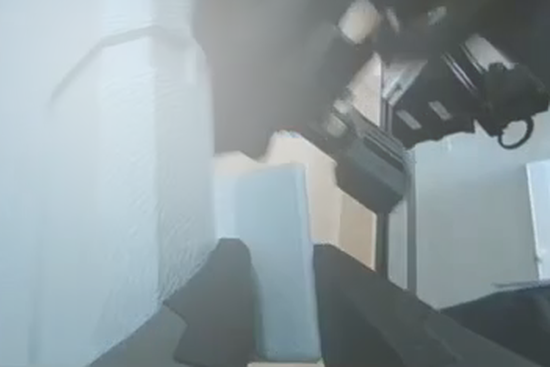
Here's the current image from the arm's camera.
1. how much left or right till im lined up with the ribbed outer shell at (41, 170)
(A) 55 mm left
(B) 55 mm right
(A)
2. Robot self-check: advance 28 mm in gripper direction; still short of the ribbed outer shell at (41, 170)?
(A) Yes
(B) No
(B)
